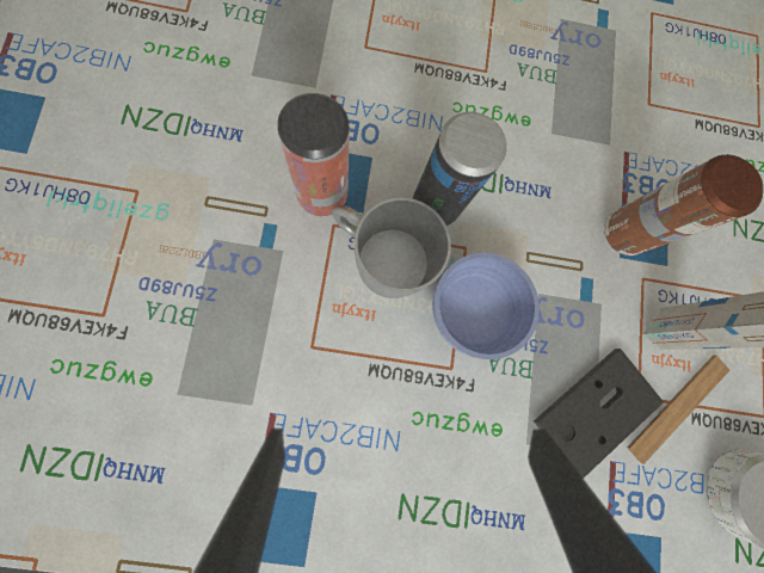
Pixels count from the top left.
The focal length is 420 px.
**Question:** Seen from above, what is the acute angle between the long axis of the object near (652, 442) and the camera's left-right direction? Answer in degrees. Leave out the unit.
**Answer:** 40

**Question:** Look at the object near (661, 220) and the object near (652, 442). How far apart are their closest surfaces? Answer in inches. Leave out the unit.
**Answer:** 5

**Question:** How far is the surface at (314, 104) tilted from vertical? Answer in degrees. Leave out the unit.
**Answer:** 90

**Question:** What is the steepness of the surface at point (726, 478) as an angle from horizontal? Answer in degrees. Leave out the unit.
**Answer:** 90

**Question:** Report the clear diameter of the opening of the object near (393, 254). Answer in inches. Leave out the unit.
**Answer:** 3

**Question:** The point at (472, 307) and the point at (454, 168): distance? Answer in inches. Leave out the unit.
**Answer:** 6

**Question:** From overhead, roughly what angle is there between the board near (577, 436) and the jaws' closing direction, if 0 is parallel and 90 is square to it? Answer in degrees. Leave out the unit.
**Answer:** 38

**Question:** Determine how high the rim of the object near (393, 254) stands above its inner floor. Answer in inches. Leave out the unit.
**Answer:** 3

